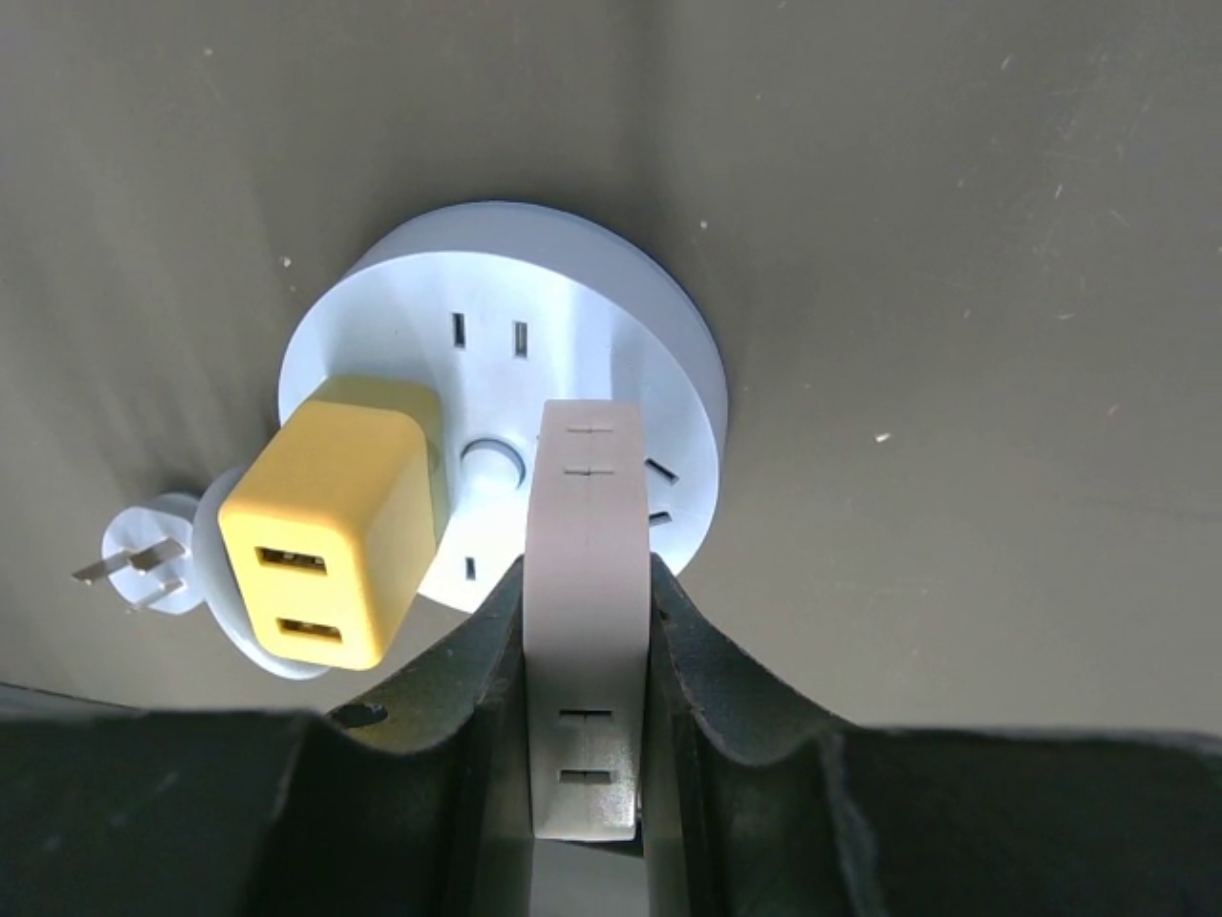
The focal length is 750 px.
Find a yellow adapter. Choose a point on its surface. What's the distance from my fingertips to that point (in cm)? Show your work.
Where the fingertips would meet: pixel (592, 566), depth ≈ 14.9 cm
Yellow adapter: pixel (333, 524), depth ≈ 12.3 cm
Forward = object depth - fingertip depth = 12.3 - 14.9 = -2.6 cm
Right of the fingertips ≈ -4.2 cm
Down from the fingertips ≈ -1.0 cm
Total distance = sqrt(forward^2 + right^2 + down^2) = sqrt((-2.6)^2 + (-4.2)^2 + (-1.0)^2) = 5.0 cm
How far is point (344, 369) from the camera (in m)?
0.157
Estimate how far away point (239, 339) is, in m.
0.197
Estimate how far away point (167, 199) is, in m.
0.175
